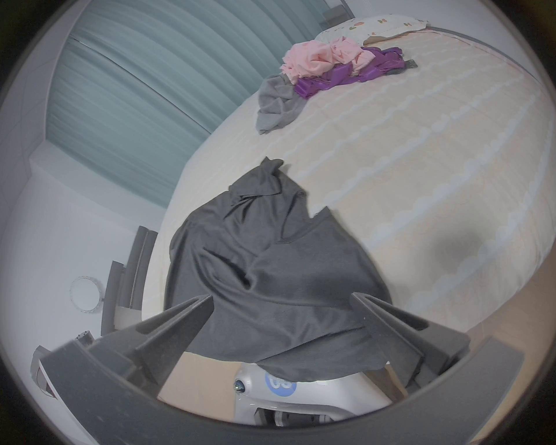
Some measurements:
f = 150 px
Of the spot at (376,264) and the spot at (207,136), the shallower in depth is the spot at (376,264).
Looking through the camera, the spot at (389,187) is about 148 millimetres away.
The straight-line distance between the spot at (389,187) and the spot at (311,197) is 106 millimetres.
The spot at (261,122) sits 379 millimetres from the camera.
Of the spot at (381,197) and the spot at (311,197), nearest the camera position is the spot at (381,197).
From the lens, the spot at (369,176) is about 169 millimetres away.
